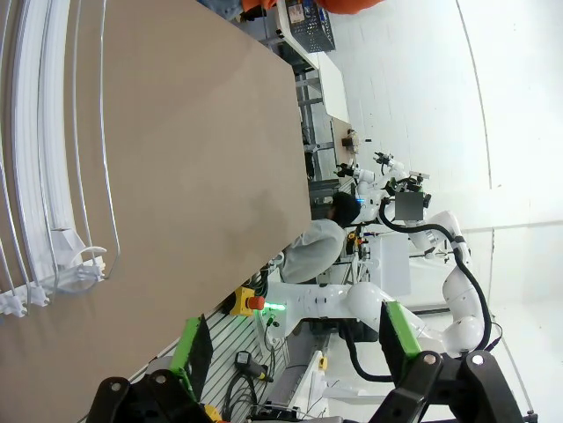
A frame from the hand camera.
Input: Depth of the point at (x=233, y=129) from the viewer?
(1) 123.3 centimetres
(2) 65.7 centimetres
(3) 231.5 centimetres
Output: (2)
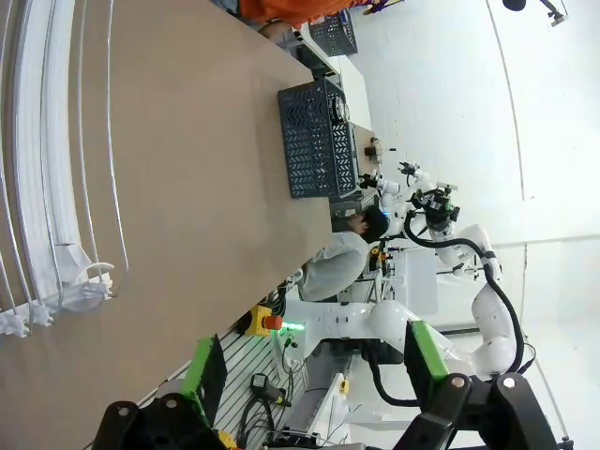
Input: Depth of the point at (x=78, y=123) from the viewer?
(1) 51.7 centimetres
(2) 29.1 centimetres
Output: (2)
